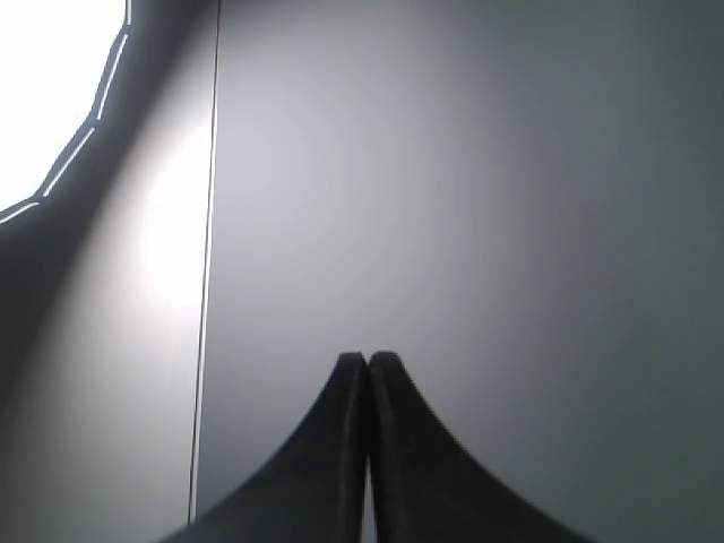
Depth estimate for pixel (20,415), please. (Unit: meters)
0.981 m
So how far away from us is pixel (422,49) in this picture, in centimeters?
99.1 cm
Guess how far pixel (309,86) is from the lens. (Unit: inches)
39.9 in
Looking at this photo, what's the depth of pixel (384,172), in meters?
0.965 m
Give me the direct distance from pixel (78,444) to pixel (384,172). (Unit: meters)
0.697 m
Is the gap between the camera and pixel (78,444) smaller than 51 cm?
no
